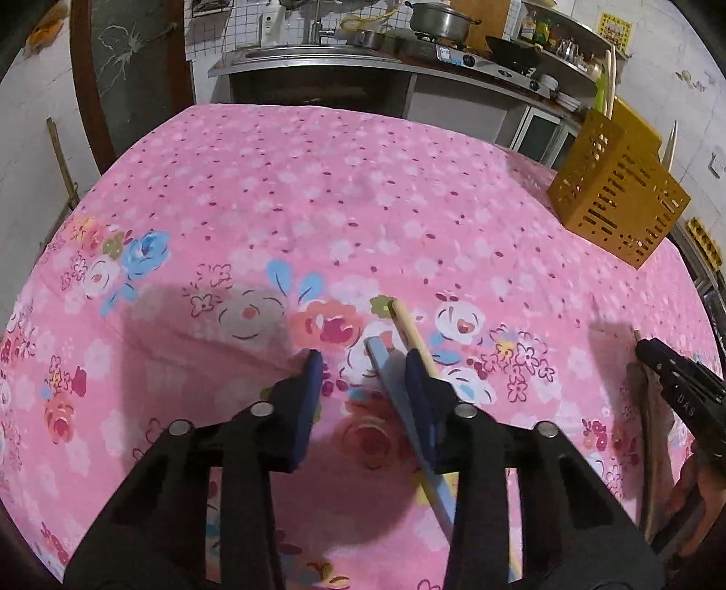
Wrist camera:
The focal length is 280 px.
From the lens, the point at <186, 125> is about 10.0 in away.
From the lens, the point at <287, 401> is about 3.2 in away.
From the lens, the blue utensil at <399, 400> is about 4.6 in away.
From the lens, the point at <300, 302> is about 5.5 in away.
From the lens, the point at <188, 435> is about 2.4 in away.
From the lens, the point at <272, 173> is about 8.0 in away.
